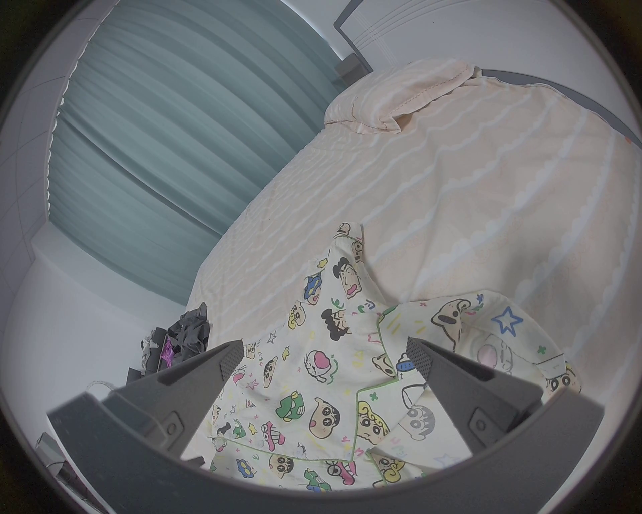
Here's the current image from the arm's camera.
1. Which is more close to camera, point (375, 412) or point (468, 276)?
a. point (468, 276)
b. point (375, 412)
b
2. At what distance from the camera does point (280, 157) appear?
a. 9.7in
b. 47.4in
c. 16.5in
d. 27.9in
b
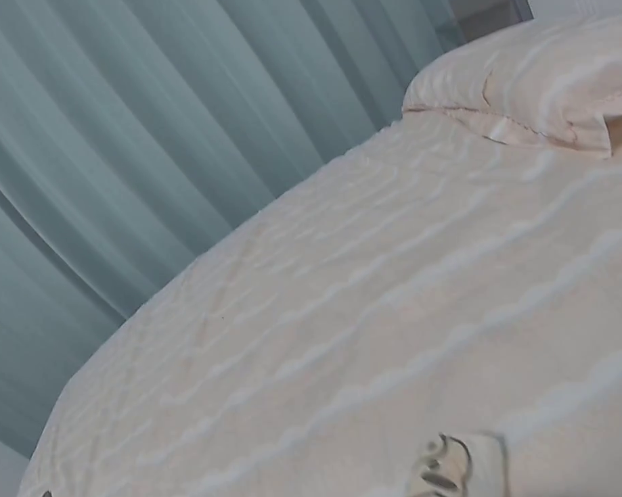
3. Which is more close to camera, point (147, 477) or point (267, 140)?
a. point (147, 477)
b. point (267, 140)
a
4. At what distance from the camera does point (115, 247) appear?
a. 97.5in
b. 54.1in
b
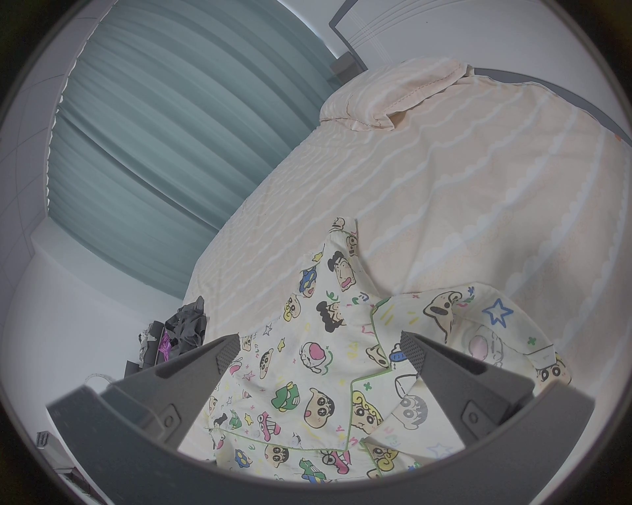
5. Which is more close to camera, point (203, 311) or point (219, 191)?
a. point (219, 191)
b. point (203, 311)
b
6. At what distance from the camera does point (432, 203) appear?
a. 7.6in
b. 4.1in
a
